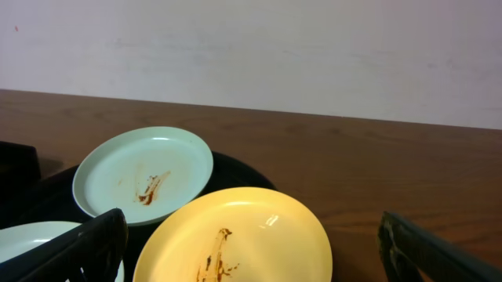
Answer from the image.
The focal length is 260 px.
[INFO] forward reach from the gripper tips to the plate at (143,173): 23.2 cm
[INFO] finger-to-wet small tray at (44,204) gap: 35.3 cm
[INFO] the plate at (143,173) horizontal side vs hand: left
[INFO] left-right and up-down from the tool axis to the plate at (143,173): 14.9 cm left; 12.0 cm down
